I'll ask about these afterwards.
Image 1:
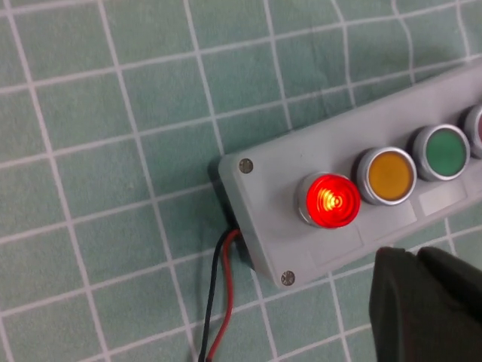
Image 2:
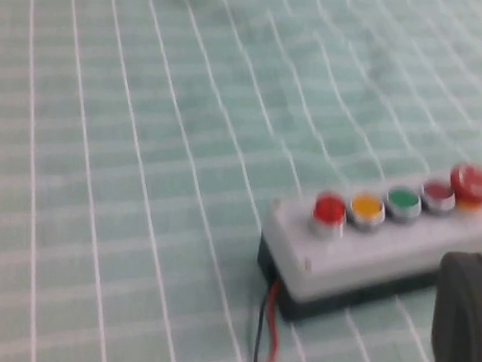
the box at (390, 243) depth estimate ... 19 inches
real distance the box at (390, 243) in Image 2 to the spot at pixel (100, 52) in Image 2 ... 16 inches
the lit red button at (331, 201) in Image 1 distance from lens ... 8 inches
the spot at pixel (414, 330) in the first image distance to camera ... 3 inches
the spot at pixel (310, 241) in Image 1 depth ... 9 inches
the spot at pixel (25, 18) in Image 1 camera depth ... 10 inches
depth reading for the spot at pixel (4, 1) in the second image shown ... 30 inches
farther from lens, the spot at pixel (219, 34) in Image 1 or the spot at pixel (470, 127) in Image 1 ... the spot at pixel (219, 34) in Image 1
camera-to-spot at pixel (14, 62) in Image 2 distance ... 27 inches
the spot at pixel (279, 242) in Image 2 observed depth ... 19 inches
